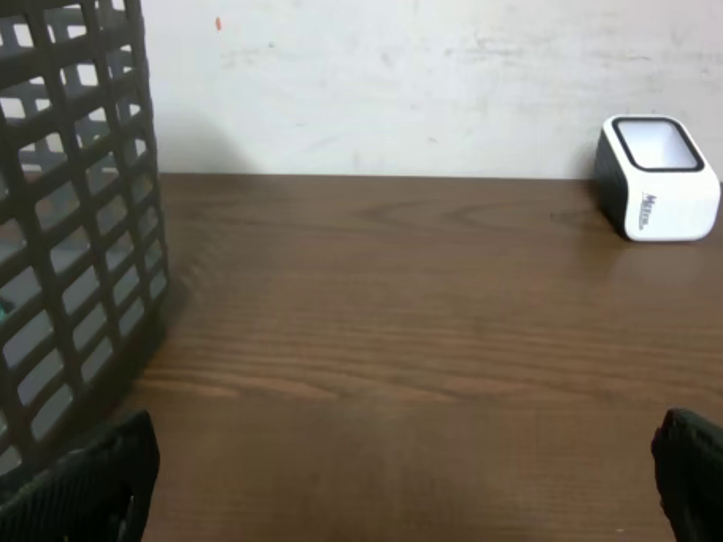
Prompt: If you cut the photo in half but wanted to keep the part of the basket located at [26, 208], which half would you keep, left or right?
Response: Left.

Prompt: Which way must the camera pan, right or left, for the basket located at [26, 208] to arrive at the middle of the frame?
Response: Left.

